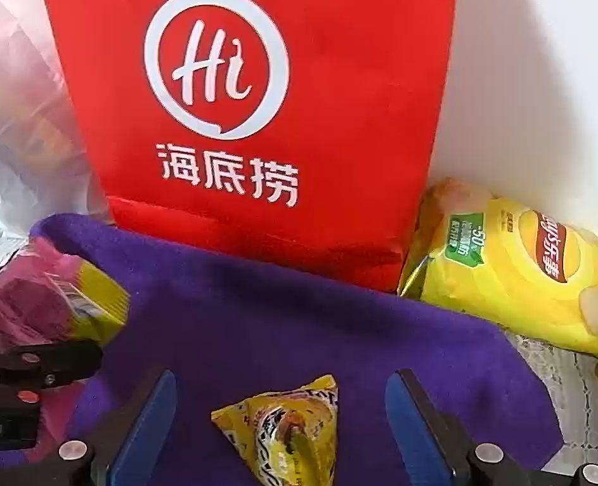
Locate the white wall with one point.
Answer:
[590,33]

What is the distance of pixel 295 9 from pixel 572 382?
10.98 inches

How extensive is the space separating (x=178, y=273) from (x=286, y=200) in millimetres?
94

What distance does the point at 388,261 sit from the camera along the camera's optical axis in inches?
8.96

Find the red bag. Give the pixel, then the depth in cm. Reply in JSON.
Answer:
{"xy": [273, 96], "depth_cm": 18.0}

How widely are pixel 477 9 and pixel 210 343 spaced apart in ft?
0.919

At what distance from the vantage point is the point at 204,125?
0.204m

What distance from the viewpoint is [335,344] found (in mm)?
230

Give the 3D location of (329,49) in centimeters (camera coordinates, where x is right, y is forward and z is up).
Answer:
(1.4, 15.5, 8.4)

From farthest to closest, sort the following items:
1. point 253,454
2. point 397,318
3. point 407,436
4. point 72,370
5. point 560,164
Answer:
point 560,164
point 397,318
point 253,454
point 72,370
point 407,436

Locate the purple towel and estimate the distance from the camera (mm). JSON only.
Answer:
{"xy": [273, 325], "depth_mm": 241}

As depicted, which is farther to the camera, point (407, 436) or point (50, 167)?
point (50, 167)

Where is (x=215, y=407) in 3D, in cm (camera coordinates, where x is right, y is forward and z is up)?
(-4.7, 20.2, -9.2)

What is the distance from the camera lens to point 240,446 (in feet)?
0.580

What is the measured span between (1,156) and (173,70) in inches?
6.70

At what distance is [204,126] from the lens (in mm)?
205

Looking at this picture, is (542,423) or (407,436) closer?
(407,436)

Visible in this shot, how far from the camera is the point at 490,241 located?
24.2 cm

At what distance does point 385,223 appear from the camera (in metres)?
0.207

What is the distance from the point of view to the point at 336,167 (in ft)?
0.635
